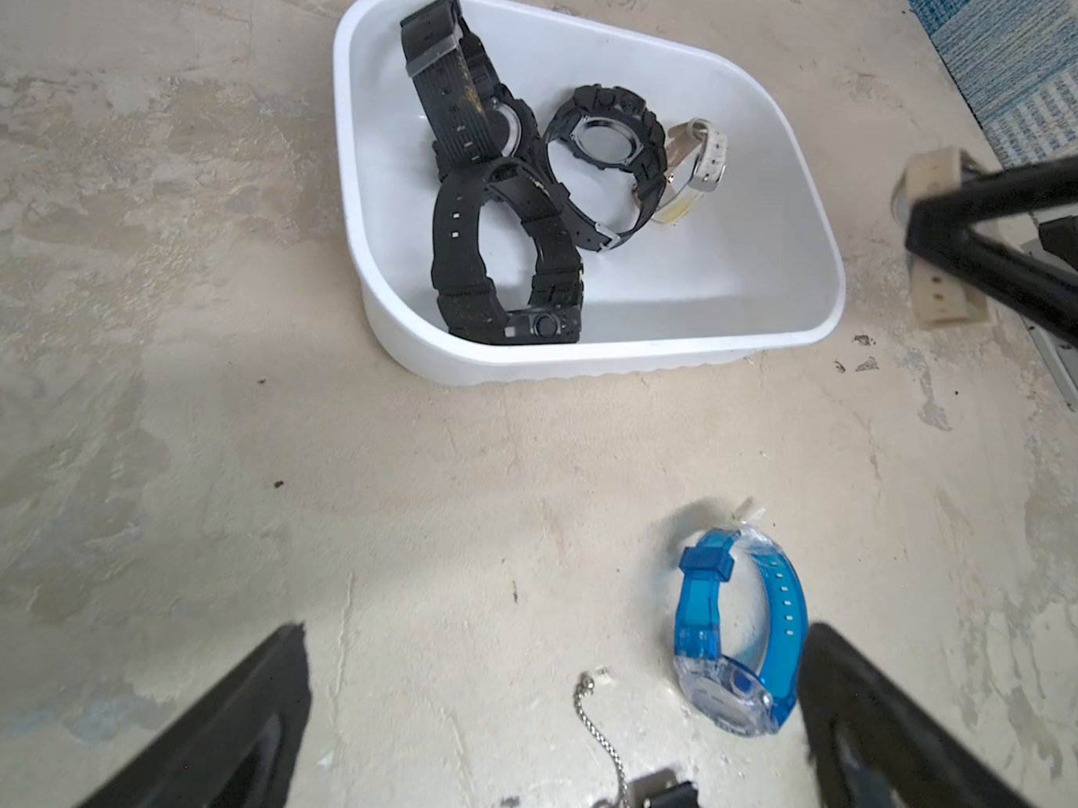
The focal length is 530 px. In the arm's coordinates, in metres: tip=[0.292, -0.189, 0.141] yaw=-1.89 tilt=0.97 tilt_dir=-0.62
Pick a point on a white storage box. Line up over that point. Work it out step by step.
White storage box: at (725, 285)
Spot straight below the gripper: (427, 629)
Gap right in the image ≈ 0.163 m
Gap up in the image ≈ 0.175 m
Image right, in the arm's axes = (cos(yaw), sin(yaw)) = (cos(-1.89), sin(-1.89)) = (-0.314, -0.949)
Image up, in the arm's axes = (-sin(yaw), cos(yaw)) = (0.949, -0.314)
Move = gap right × image right + gap up × image up = 0.163 × (-0.314, -0.949) + 0.175 × (0.949, -0.314) = (0.115, -0.210) m
New position = tip + move = (0.292, -0.189) + (0.115, -0.210) = (0.407, -0.399) m
Distance to move = √(0.115² + (-0.210)²) = 0.239 m
Lined up before moving (within 0.02 m)? 0.239 ≥ 0.02, so no
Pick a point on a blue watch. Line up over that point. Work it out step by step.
Blue watch: at (746, 699)
Spot straight below the gripper: (427, 629)
Gap right in the image ≈ 0.119 m
Gap up in the image ≈ -0.024 m
Image right, in the arm's axes = (cos(yaw), sin(yaw)) = (cos(-1.89), sin(-1.89)) = (-0.314, -0.949)
Image up, in the arm's axes = (-sin(yaw), cos(yaw)) = (0.949, -0.314)
Move = gap right × image right + gap up × image up = 0.119 × (-0.314, -0.949) + (-0.024) × (0.949, -0.314) = (-0.060, -0.105) m
New position = tip + move = (0.292, -0.189) + (-0.060, -0.105) = (0.232, -0.294) m
Distance to move = √((-0.060)² + (-0.105)²) = 0.121 m
Lined up before moving (within 0.02 m)? 0.121 ≥ 0.02, so no
